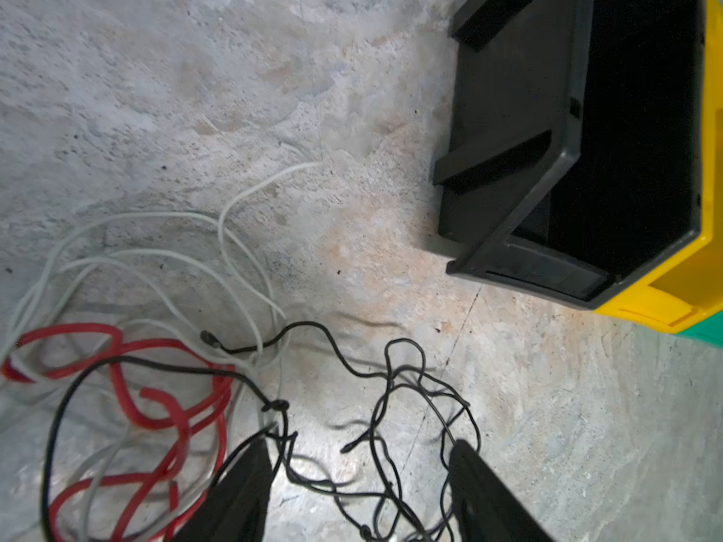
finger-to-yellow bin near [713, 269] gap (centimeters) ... 30
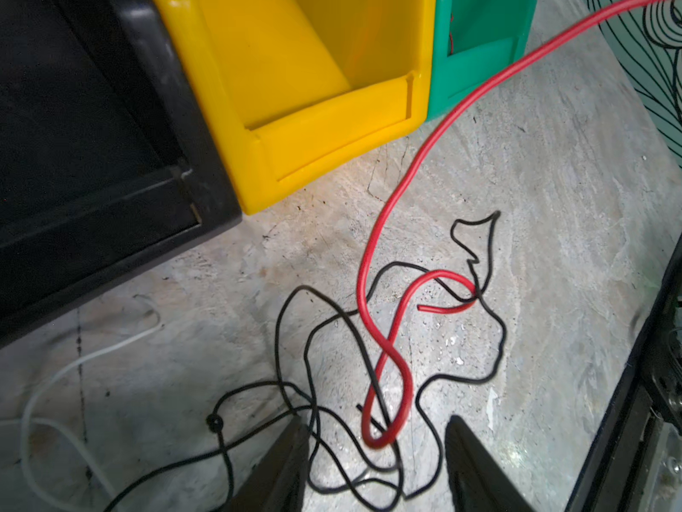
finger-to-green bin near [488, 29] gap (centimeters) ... 27
